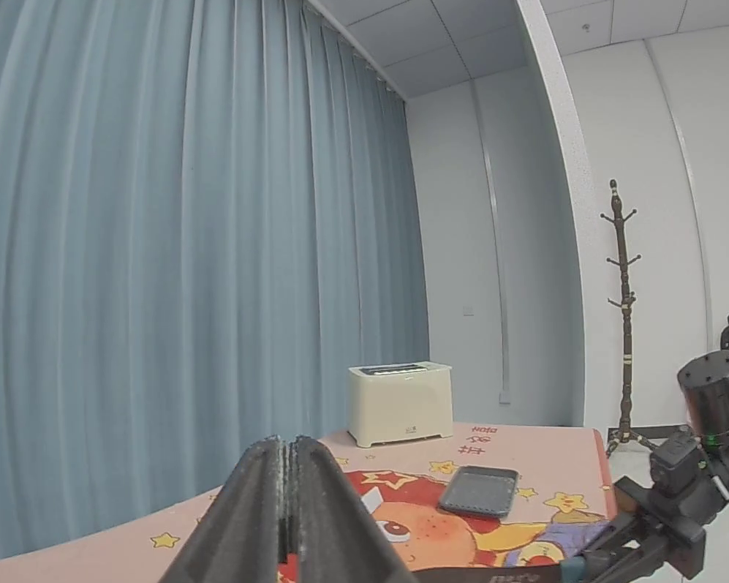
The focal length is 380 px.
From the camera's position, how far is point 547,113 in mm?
1958

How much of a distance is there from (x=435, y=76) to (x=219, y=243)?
2.634 meters

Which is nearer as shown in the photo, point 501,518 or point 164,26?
point 501,518

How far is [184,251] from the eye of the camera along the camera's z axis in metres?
1.094

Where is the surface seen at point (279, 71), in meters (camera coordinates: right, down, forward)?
(-0.373, -1.064, 1.617)

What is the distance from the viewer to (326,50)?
2.076 meters

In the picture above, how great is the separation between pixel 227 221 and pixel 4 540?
1.171 m

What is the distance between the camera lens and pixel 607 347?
1676 mm

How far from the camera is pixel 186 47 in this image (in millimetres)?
1112

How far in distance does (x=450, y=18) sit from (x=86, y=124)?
244.3 centimetres

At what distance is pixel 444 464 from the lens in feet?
2.369

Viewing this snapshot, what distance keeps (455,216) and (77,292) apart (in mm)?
2835

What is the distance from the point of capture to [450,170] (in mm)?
3141

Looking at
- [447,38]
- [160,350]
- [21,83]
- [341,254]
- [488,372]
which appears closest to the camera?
[21,83]

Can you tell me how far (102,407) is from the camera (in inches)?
33.58

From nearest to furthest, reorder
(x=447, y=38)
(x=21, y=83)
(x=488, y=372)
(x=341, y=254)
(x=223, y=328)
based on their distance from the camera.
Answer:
1. (x=21, y=83)
2. (x=223, y=328)
3. (x=341, y=254)
4. (x=447, y=38)
5. (x=488, y=372)

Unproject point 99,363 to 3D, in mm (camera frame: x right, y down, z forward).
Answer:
(-697, 215, 858)

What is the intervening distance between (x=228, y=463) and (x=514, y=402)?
7.637 feet

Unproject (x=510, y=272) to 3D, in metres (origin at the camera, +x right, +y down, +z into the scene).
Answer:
(1.129, -0.131, 2.926)

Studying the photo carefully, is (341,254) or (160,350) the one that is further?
(341,254)

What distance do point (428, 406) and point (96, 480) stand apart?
884 mm

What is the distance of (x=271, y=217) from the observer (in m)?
1.517

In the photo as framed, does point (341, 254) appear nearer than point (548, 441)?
No
